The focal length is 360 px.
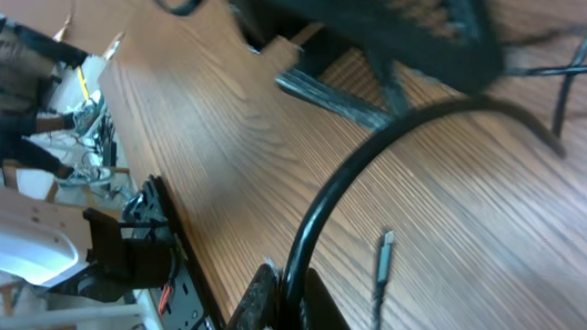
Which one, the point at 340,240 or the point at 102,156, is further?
the point at 102,156

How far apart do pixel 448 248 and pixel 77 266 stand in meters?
0.35

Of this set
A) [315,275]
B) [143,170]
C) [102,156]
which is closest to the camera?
[315,275]

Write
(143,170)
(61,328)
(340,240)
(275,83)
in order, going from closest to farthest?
(340,240) < (275,83) < (143,170) < (61,328)

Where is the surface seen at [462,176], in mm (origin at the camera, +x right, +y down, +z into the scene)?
(147, 10, 312)

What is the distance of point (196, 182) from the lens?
0.52 m

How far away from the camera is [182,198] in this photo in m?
0.54

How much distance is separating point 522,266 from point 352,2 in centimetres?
26.8

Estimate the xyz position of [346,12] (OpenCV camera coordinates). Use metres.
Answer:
(0.015, -0.042, 0.099)

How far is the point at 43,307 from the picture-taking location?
86.65 inches

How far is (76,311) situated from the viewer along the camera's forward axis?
6.857ft

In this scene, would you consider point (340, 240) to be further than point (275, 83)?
No

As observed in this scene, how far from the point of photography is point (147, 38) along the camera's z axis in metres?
0.70

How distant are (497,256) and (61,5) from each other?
2.847 ft

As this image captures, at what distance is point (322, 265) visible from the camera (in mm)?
377

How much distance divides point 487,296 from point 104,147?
2.64 m

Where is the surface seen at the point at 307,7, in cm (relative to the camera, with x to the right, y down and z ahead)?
(0.4, -4.5, 10.1)

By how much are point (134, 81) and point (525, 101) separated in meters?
0.65

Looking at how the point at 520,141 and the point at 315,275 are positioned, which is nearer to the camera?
the point at 315,275

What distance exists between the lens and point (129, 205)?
576mm

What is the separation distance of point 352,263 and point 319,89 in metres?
0.22

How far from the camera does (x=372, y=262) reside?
34.6cm

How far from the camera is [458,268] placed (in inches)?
11.86
